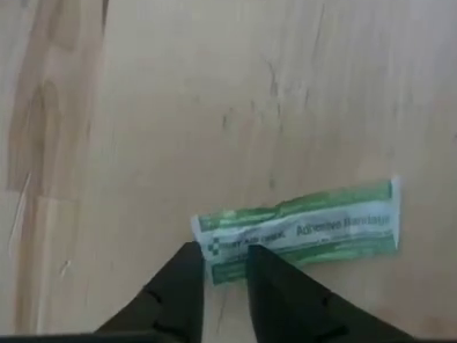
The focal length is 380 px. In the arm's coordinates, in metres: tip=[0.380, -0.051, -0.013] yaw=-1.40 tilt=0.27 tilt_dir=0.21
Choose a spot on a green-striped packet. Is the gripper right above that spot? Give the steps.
Green-striped packet: at (334, 225)
Where the gripper would land: (230, 260)
Gap right in the picture ~ 0.023 m
Gap up in the picture ~ 0.013 m
Picture right, in the arm's axes = (cos(yaw), sin(yaw)) = (cos(-1.40), sin(-1.40)) = (0.170, -0.985)
Picture up, in the arm's axes = (-sin(yaw), cos(yaw)) = (0.985, 0.170)
Move = gap right * picture right + gap up * picture up = 0.023 * (0.170, -0.985) + 0.013 * (0.985, 0.170) = (0.017, -0.020) m
Goal = tip + move = (0.380, -0.051) + (0.017, -0.020) = (0.397, -0.071) m
Length of the move = sqrt(0.017**2 + (-0.020)**2) = 0.026 m
Lined up (within 0.02 m)? 0.026 >= 0.02, so no
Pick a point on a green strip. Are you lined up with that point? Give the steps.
Green strip: at (322, 201)
Where the gripper would land: (230, 260)
Gap right in the picture ~ 0.020 m
Gap up in the picture ~ 0.019 m
Picture right, in the arm's axes = (cos(yaw), sin(yaw)) = (cos(-1.40), sin(-1.40)) = (0.170, -0.985)
Picture up, in the arm's axes = (-sin(yaw), cos(yaw)) = (0.985, 0.170)
Move = gap right * picture right + gap up * picture up = 0.020 * (0.170, -0.985) + 0.019 * (0.985, 0.170) = (0.022, -0.016) m
Goal = tip + move = (0.380, -0.051) + (0.022, -0.016) = (0.402, -0.067) m
Length of the move = sqrt(0.022**2 + (-0.016)**2) = 0.027 m
Lined up (within 0.02 m)? 0.027 >= 0.02, so no
